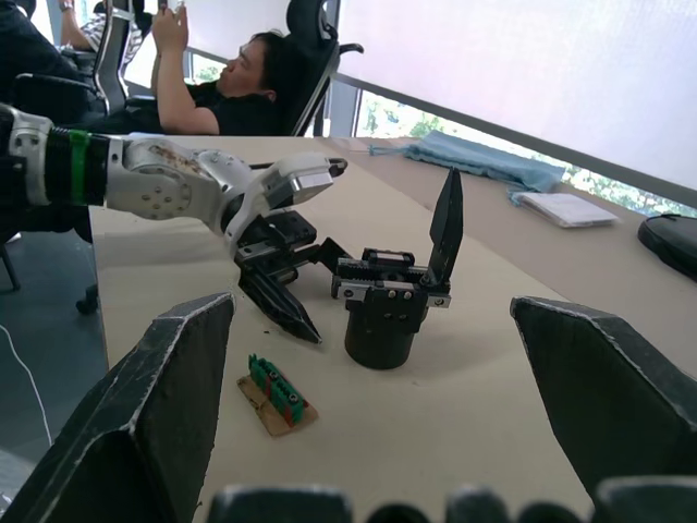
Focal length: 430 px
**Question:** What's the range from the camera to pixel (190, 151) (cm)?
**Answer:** Close to 35.1 cm.

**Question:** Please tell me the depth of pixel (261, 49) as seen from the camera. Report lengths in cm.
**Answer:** It's 123.3 cm away.

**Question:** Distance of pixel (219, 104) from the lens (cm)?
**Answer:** That's 119.3 cm.

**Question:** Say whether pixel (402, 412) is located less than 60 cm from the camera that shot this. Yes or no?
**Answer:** Yes

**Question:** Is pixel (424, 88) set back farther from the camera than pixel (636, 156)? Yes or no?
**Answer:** Yes

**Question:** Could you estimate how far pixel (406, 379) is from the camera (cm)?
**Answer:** The camera is 28.8 cm from pixel (406, 379).

